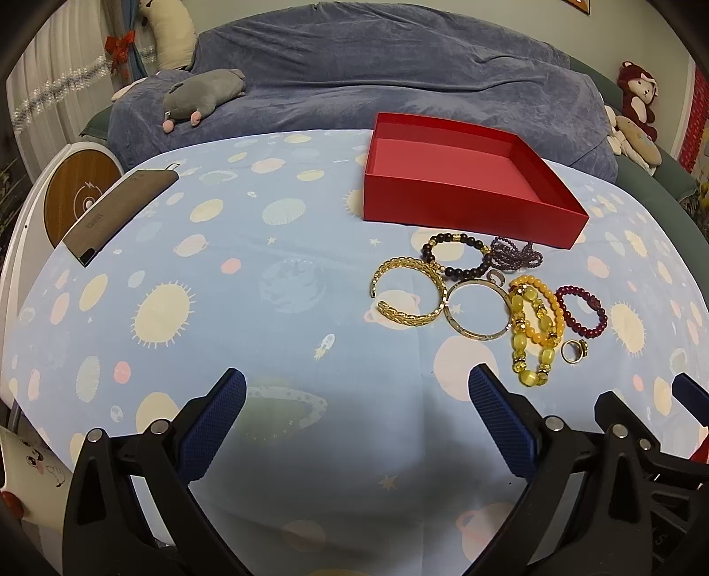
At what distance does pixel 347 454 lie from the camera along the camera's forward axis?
0.132 m

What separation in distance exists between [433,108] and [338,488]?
98.8 cm

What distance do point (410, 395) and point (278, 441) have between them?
0.083m

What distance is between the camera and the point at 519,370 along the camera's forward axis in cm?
15.8

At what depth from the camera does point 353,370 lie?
0.165m

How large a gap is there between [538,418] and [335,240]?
0.682 ft

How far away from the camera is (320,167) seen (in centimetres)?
33.5

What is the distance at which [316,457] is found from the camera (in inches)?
5.16

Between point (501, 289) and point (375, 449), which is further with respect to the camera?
point (501, 289)

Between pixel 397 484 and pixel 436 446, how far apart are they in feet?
0.102

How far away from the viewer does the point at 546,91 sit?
2.595 ft

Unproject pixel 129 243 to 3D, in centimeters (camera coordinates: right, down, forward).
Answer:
(-28.4, -5.7, 25.4)

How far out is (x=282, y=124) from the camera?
765 mm

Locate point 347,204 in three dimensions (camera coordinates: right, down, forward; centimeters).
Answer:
(-0.7, -8.8, 27.7)

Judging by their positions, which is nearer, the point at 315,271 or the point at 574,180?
the point at 315,271

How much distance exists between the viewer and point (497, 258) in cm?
22.5

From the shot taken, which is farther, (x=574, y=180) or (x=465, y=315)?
(x=574, y=180)

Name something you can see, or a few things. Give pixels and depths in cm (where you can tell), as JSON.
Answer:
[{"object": "round wooden disc", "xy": [75, 191]}, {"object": "empty red box", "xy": [461, 195], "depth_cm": 21.8}, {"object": "gold cuff", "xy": [410, 293], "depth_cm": 20.2}, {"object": "thin bangle", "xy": [477, 310]}, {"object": "blue-covered sofa", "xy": [377, 80], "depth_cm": 94.4}, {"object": "brown case", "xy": [120, 213]}]
